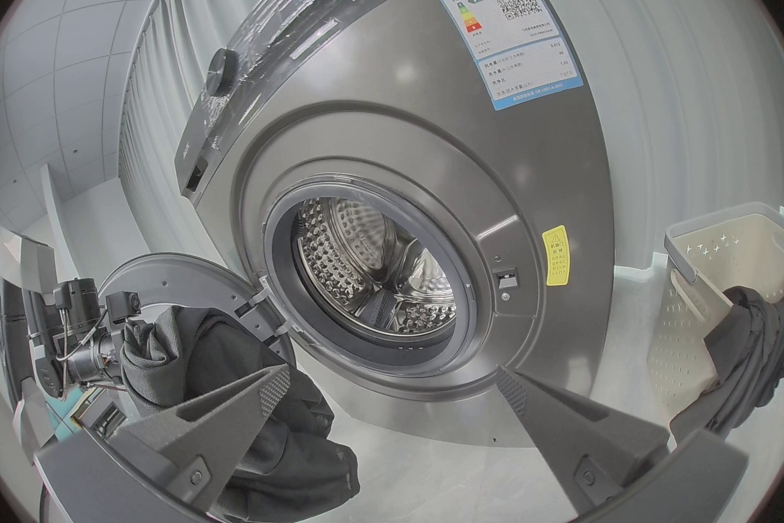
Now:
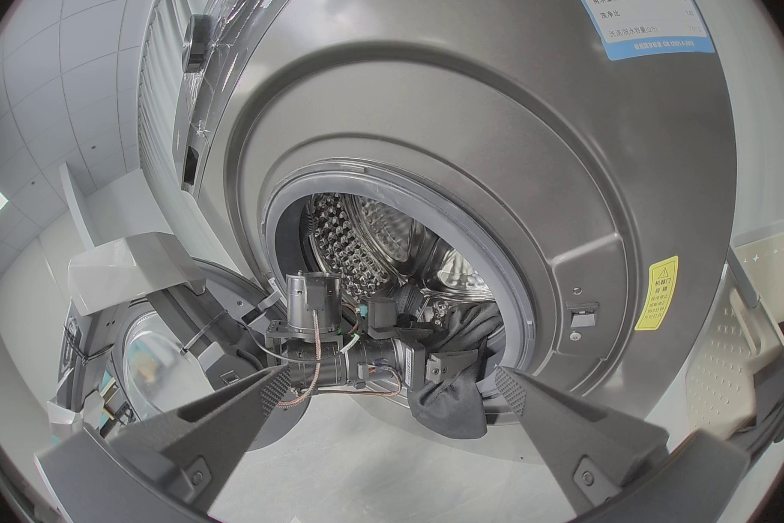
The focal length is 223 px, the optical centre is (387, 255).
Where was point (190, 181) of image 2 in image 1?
[192, 188]
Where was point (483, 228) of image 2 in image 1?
[428, 218]
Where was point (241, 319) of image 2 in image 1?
[234, 313]
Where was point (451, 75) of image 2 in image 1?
[406, 124]
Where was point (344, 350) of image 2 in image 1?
moved
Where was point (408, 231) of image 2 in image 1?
[381, 242]
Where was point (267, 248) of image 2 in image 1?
[265, 246]
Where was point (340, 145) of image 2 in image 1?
[334, 165]
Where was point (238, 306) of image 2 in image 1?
[232, 300]
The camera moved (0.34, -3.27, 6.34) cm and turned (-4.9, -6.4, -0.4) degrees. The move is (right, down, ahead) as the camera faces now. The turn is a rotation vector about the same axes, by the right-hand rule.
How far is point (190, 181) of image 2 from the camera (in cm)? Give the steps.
Match in image 1: (192, 188)
Lens distortion: too large to triangulate
Depth ≈ 29.1 cm
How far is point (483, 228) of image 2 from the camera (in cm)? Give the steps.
Match in image 1: (428, 218)
Lens distortion: small
Without the rotation = (428, 218) rotated by (4.9, 6.4, 0.4) degrees = (456, 197)
Parallax in y = 197 − 228 = -31 px
Pixels from centre = 197 − 255 = -58 px
Depth = (focal length × move down − pixels from centre × move ahead) ÷ parallax = (223 × (-3.27) − (-58) × 6.34) ÷ (-31) = (-729.21 − (-367.72)) ÷ (-31) = -361.49 ÷ (-31) = 11.7 cm
